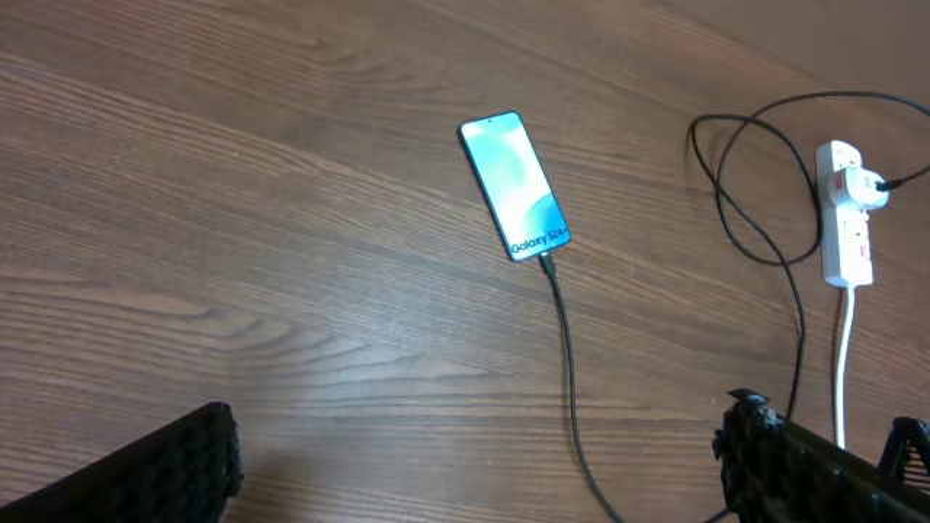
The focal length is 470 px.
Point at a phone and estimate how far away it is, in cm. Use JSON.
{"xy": [496, 137], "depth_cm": 50.3}
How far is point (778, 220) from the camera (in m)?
0.621
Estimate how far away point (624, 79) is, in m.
0.589
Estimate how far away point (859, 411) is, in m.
0.593
